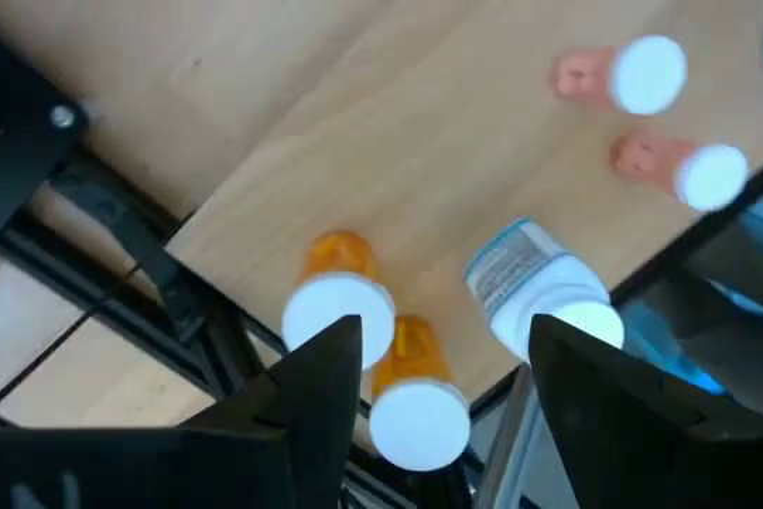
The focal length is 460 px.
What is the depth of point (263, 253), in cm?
23.6
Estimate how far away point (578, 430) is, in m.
0.075
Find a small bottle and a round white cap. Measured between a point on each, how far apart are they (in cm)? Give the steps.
Small bottle: pixel (527, 277), depth ≈ 19.6 cm
Round white cap: pixel (650, 62), depth ≈ 16.1 cm
Offset in the image plane ≈ 8.5 cm
Depth offset = 19.6 − 16.1 = 3.5 cm
Straight-line distance = √(offset in the image plane² + depth offset²) = √(8.5² + 3.5²) = 9.2 cm
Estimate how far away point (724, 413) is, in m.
0.062
